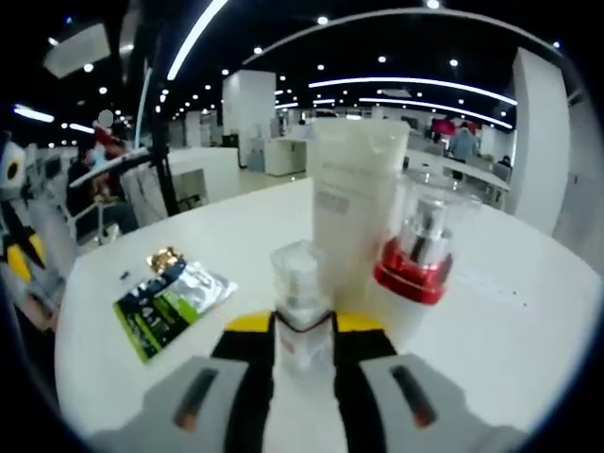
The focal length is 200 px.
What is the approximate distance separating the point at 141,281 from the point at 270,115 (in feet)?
14.27

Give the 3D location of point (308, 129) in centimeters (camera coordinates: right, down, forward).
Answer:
(7.3, -148.9, 286.6)

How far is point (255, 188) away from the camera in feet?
9.50

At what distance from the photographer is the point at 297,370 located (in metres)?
0.14

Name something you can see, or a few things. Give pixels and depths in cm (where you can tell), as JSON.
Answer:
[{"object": "white table", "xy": [528, 330]}, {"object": "tall white tube", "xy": [351, 212], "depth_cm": 9.8}, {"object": "small gold packet", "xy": [165, 258], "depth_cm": 27.9}, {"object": "red collar", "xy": [415, 264], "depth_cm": 7.3}, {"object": "small clear spray bottle", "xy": [300, 307]}]

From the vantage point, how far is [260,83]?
134.33 inches

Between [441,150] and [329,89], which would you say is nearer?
[441,150]

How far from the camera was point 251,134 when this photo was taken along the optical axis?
3.70 meters

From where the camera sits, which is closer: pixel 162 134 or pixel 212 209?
pixel 212 209

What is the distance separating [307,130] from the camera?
2.89 m

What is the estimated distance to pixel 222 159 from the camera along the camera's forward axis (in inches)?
69.31

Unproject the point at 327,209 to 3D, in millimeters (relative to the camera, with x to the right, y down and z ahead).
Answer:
(14, -9, 110)

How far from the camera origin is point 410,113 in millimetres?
4025

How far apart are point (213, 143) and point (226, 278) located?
16.493 feet

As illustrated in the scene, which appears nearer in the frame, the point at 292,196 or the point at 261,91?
the point at 292,196

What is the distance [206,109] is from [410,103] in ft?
17.24

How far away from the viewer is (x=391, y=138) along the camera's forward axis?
7.5 centimetres

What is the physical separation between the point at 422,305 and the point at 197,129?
536.0cm
